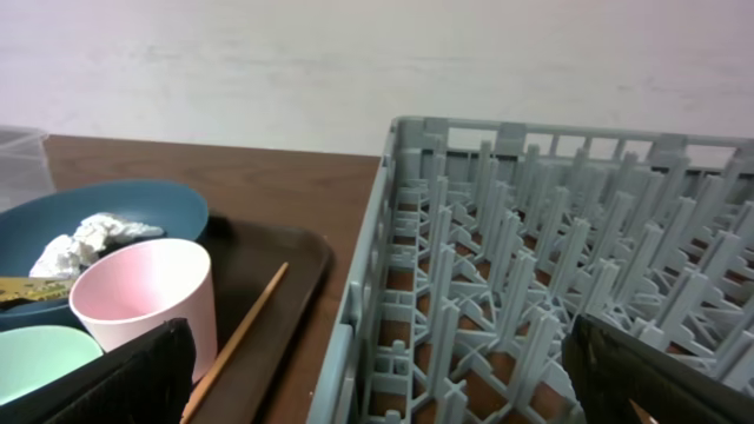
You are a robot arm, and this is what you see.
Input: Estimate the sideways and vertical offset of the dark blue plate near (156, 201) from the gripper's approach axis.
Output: 23.7 centimetres to the left; 9.0 centimetres down
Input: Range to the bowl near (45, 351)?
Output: approximately 23.8 centimetres
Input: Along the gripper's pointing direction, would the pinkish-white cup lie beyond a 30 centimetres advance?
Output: no
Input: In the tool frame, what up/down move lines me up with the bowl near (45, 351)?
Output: 10.9 centimetres down
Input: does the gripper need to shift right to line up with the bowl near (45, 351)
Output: no
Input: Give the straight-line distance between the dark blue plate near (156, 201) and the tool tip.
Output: approximately 39.5 centimetres
